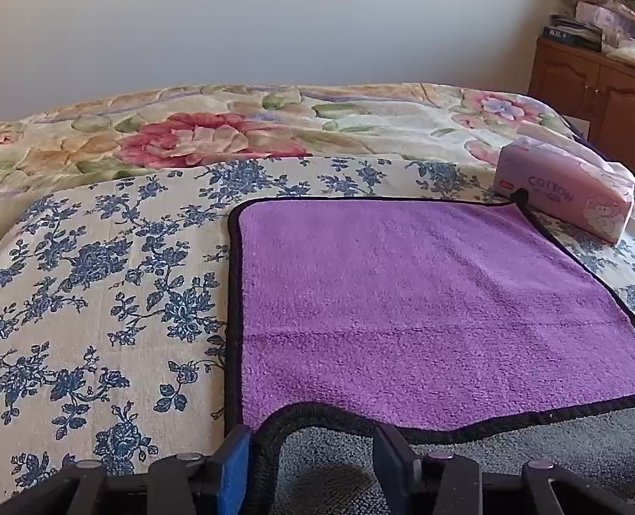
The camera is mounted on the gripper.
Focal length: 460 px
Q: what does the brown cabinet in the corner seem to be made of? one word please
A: wood
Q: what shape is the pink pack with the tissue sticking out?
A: it's a rectangular block with slightly soft edges.
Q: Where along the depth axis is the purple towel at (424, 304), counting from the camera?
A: Approx. 27.6 centimetres
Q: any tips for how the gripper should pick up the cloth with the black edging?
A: pinch it gently by its edge and lift slowly so it doesn't bunch up or drag the cover beneath it.
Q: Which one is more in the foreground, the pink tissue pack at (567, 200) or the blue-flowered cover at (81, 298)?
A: The blue-flowered cover
